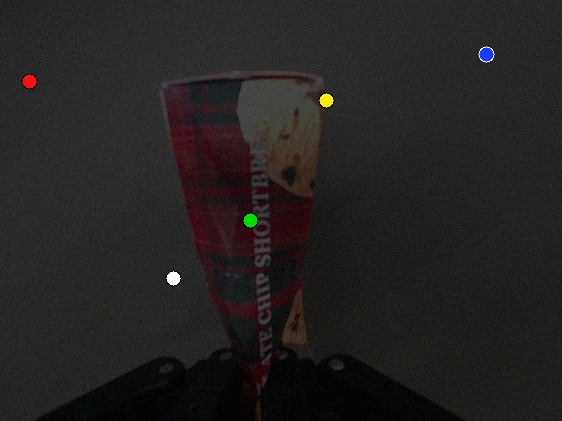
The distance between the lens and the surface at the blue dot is twenty-six centimetres.
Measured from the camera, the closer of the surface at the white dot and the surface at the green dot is the surface at the green dot.
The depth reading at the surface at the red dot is twenty-five centimetres.
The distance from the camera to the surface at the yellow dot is twenty-seven centimetres.
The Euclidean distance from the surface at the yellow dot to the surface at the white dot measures nineteen centimetres.
